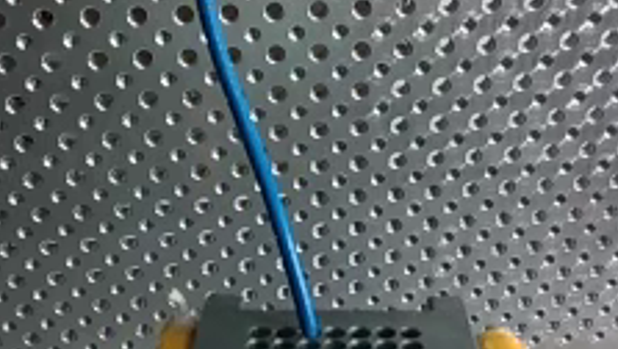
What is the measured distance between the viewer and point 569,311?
49.2 centimetres

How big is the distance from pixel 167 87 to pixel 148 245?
0.296 feet

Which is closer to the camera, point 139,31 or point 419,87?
point 139,31

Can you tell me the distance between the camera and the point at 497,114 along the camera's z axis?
0.418 metres

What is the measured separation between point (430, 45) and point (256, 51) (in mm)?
82

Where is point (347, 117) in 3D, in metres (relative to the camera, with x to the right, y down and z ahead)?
(0.019, -0.028, 0.411)

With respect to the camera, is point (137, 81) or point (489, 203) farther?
point (489, 203)

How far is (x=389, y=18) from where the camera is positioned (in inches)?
15.26

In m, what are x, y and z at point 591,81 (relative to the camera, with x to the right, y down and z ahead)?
(0.140, -0.046, 0.414)

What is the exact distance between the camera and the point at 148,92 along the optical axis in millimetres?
399

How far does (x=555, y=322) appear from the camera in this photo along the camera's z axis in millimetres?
495

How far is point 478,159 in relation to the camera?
1.415 feet

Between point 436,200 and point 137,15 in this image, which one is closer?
point 137,15

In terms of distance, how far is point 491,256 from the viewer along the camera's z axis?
0.462 meters

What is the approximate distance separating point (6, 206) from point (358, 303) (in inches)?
7.64

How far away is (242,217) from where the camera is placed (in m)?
0.434

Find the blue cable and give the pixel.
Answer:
(245, 134)

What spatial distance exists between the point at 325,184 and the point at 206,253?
75mm
